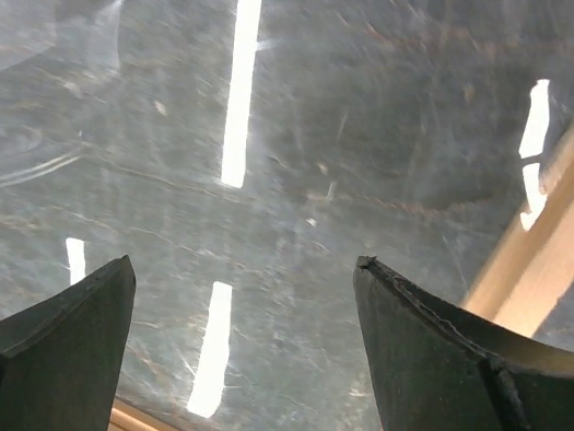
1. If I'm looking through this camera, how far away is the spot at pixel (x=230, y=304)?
22.8 cm.
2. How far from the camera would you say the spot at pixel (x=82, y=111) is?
Estimated at 20.6 cm.
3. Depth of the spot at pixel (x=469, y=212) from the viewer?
I'd estimate 18.1 cm.
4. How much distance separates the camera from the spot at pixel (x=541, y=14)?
The spot at pixel (x=541, y=14) sits about 15.0 cm away.
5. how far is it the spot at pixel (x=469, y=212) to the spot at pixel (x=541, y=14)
I get 6.8 cm.
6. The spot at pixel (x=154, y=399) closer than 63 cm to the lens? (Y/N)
Y
